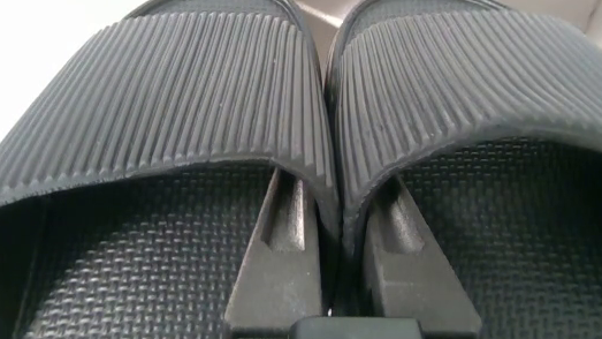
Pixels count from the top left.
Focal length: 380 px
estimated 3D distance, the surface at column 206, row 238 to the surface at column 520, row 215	0.105 metres
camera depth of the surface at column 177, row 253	0.130 metres
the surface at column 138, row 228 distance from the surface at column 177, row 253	0.016 metres
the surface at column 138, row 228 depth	0.132 metres
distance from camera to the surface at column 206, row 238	0.128 metres
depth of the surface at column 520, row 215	0.123 metres
